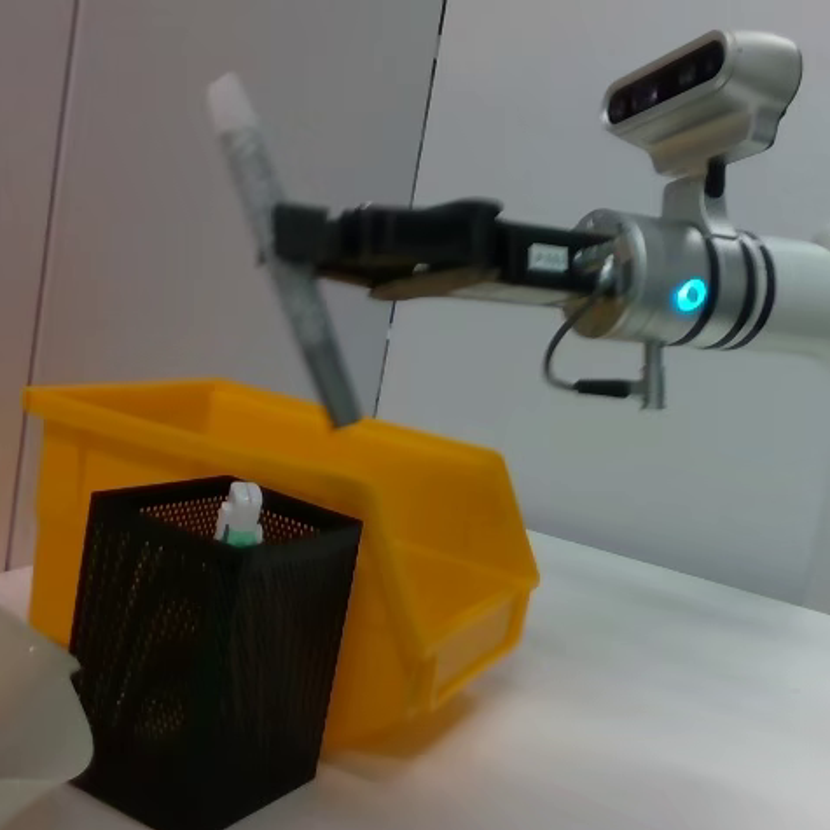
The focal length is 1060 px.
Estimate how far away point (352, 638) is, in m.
0.438
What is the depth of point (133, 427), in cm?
46.5
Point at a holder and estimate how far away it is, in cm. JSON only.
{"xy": [203, 671], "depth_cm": 36.7}
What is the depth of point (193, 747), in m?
0.370
